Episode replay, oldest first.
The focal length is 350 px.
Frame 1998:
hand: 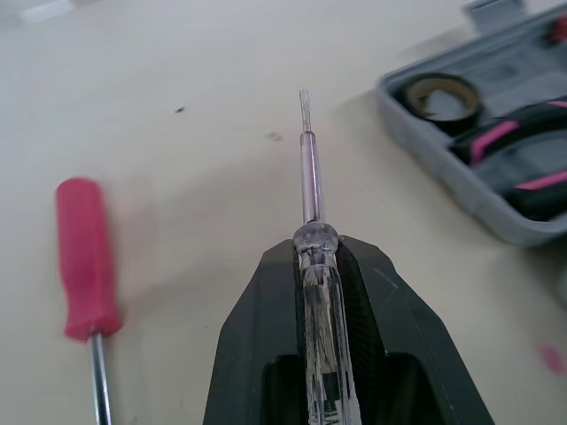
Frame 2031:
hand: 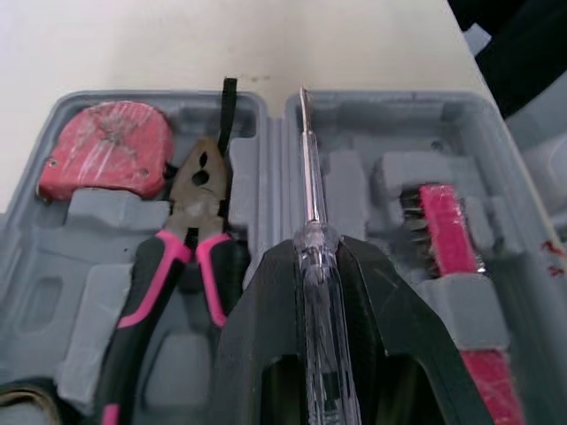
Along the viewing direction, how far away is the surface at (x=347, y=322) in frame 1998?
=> The depth is 76 mm.
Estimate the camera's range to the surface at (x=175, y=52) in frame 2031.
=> Its depth is about 239 mm.
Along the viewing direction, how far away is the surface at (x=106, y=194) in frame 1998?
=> Somewhere near 194 mm.
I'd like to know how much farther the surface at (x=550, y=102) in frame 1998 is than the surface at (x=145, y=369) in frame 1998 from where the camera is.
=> By about 31 mm.
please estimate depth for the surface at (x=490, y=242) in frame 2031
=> Somewhere near 153 mm.
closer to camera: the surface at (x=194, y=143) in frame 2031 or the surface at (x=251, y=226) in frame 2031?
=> The closer one is the surface at (x=251, y=226) in frame 2031.
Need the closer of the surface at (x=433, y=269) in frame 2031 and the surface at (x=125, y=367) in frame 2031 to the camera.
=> The surface at (x=125, y=367) in frame 2031 is the nearer one.
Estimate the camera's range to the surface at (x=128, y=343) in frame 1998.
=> It's roughly 145 mm from the lens.
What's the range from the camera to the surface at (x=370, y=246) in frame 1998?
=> It's roughly 87 mm from the lens.
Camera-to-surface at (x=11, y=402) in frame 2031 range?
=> It's 122 mm away.
